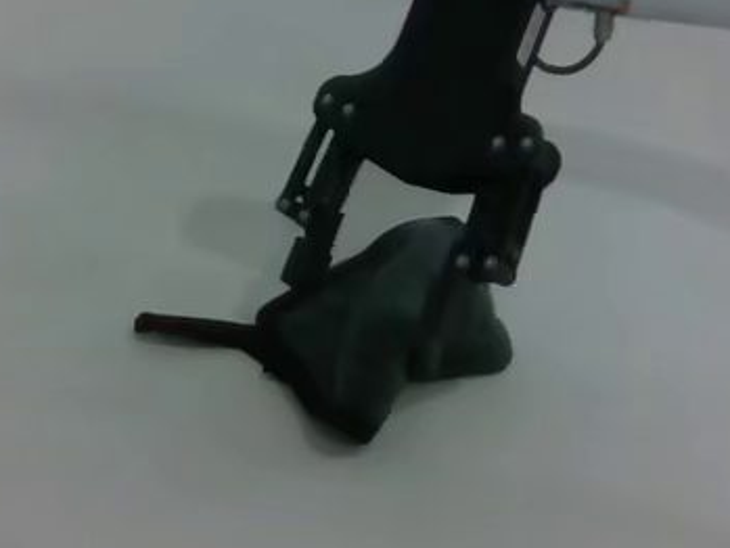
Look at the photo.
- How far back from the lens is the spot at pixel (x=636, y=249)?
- 58.8 cm.
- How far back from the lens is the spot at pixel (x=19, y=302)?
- 49.9 cm.
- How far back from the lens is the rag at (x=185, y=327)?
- 48.7 cm.
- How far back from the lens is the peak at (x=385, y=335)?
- 44.9 cm.
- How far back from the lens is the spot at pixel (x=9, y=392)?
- 44.7 cm.
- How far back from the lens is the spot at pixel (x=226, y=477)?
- 42.0 cm.
